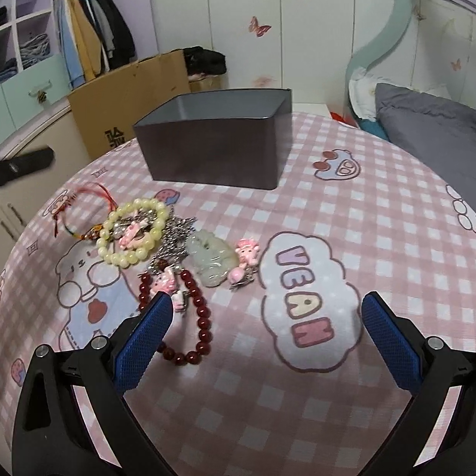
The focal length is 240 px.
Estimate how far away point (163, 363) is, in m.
0.11
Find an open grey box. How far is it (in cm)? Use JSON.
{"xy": [213, 159], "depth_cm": 19.5}
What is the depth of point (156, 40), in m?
0.94
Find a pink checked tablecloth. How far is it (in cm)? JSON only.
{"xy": [382, 228], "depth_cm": 16.8}
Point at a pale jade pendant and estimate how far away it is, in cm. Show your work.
Location: (212, 260)
Endpoints: (192, 266), (228, 244)
Size in pixels = √((228 - 192)² + (266 - 244)²) = 42 px
Actual size ≈ 2.9 cm
Depth = focal length · actual size / size in pixels = 240 · 2.9 / 42 = 16.6 cm
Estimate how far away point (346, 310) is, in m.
0.13
